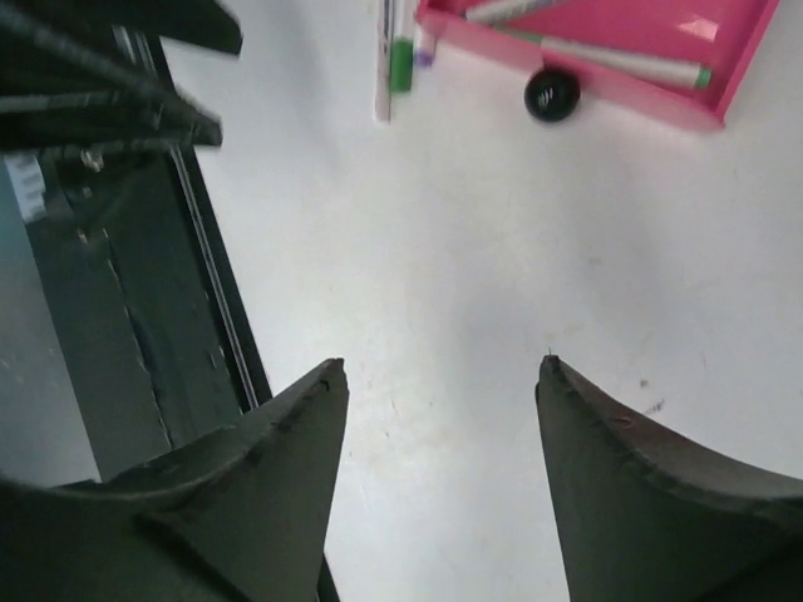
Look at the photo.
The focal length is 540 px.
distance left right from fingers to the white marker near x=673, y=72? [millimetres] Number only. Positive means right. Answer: 124
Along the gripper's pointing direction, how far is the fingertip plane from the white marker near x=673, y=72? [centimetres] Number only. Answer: 20.1
